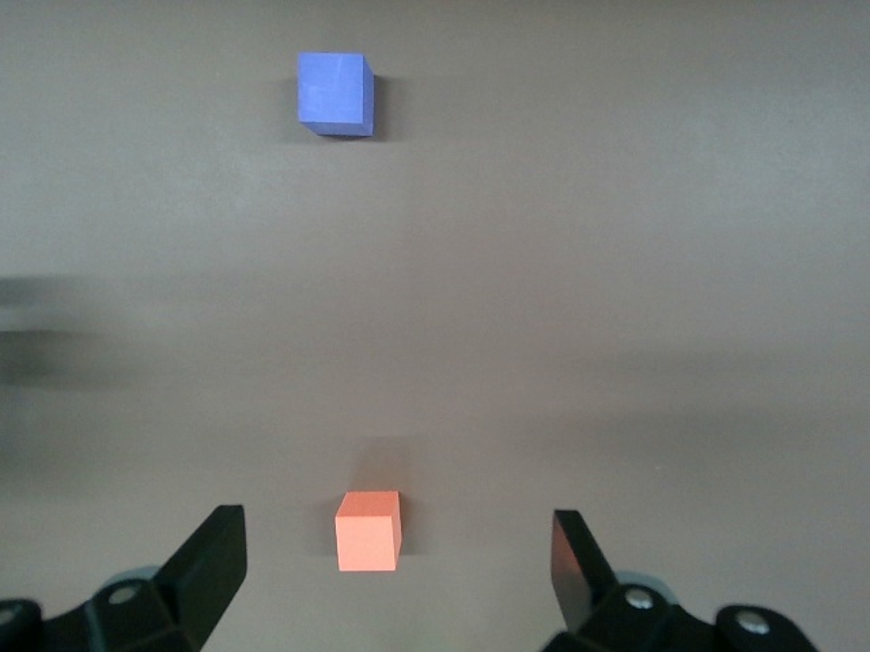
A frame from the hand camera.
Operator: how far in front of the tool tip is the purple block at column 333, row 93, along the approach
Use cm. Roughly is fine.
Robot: ~34 centimetres.
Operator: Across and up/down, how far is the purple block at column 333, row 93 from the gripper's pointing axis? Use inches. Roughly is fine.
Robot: 3 inches left; 9 inches up.
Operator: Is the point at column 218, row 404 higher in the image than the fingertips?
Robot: Yes.
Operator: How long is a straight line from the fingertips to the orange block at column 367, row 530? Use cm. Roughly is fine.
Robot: ~41 centimetres.
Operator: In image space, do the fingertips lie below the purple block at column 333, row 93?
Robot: Yes.
